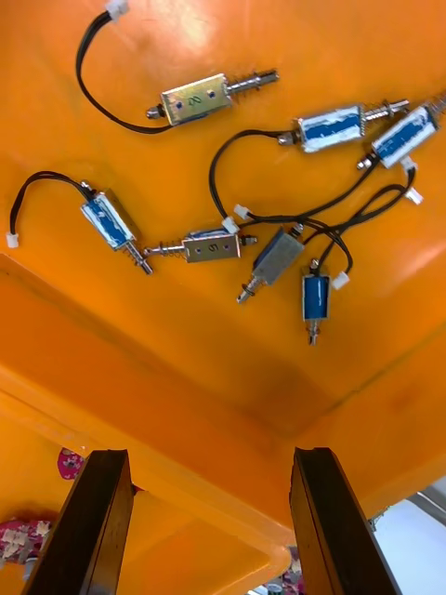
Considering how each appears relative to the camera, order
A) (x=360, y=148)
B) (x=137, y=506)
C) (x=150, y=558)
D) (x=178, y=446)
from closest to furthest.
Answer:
(x=360, y=148) < (x=178, y=446) < (x=137, y=506) < (x=150, y=558)

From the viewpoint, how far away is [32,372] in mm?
178

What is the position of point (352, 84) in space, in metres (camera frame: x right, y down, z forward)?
(0.065, -0.096, 0.171)

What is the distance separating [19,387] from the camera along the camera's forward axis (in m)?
0.175

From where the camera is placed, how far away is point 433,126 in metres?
0.169

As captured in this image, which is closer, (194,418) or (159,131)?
(159,131)

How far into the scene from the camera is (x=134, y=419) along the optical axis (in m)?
0.199

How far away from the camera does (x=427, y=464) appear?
19.3 centimetres

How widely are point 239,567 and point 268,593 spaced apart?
0.559 feet

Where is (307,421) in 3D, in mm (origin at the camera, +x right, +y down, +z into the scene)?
(69, 99, 270)

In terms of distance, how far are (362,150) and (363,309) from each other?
94mm

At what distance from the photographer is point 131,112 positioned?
178 millimetres

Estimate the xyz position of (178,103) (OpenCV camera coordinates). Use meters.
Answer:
(-0.016, -0.082, 0.161)

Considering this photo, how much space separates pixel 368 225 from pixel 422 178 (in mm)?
35

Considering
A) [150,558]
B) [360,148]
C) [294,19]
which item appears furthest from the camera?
[150,558]

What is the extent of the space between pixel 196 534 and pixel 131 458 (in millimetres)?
169

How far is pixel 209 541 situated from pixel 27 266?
256 mm

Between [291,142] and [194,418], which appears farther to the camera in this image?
[194,418]

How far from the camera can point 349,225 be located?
19.6 centimetres

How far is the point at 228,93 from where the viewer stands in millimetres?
161

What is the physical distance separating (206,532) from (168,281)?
0.738 ft

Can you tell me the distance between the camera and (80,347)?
209mm
